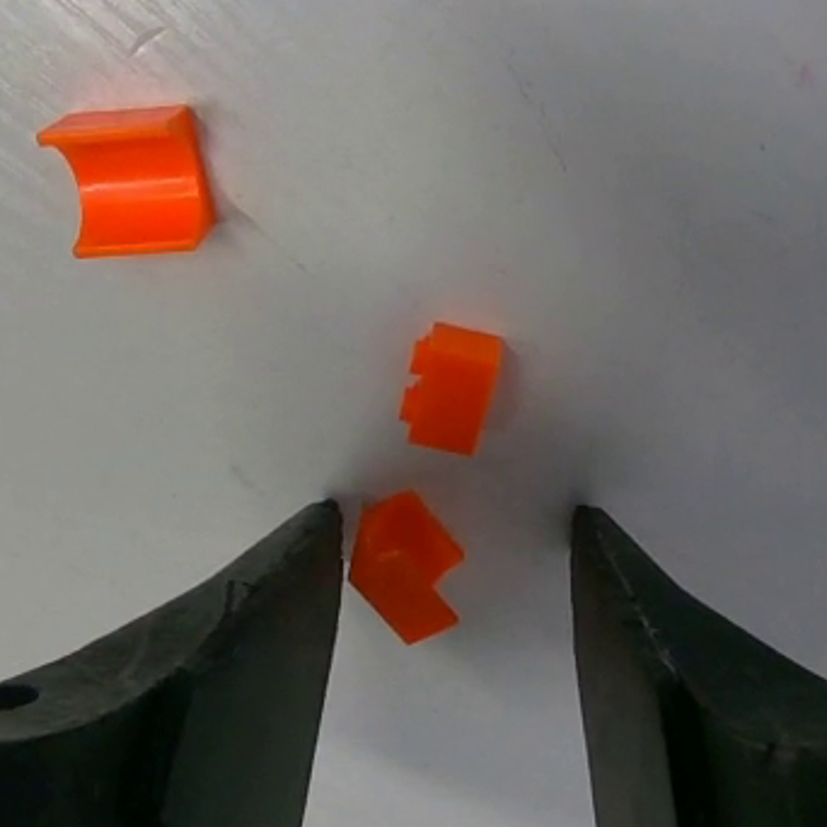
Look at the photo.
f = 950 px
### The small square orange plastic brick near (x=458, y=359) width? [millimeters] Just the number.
11

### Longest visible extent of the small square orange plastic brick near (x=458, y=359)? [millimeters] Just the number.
17

